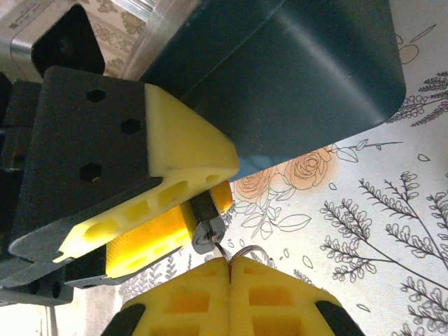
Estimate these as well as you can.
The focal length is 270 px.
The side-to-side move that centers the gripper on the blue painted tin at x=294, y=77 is 2.0 cm right.
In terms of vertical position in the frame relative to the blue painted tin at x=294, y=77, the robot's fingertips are further down.
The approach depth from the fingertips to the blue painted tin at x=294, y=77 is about 1.9 cm.
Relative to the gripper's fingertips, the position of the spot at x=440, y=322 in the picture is lower.
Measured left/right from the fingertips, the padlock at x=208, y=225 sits 0.7 cm left.
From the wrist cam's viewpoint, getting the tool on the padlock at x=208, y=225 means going up.
